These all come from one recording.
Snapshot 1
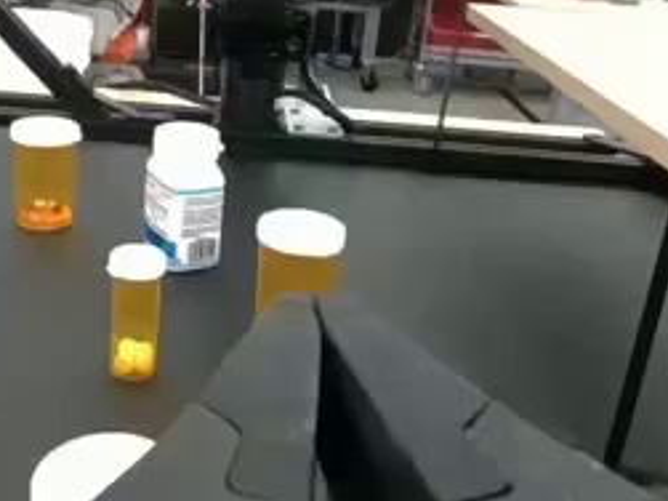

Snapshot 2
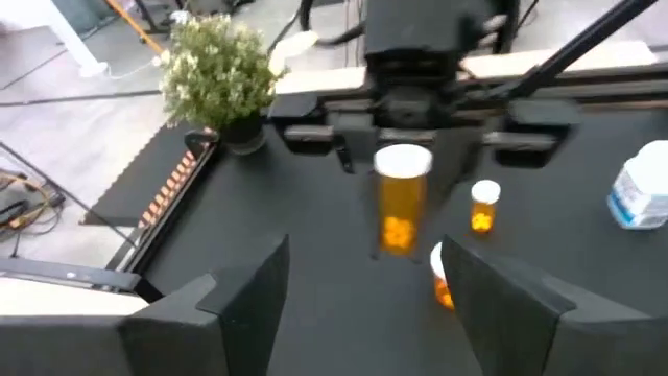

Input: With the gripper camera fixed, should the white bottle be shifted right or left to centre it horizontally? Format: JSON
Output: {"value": "left"}
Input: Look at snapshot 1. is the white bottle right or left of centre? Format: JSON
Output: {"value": "left"}
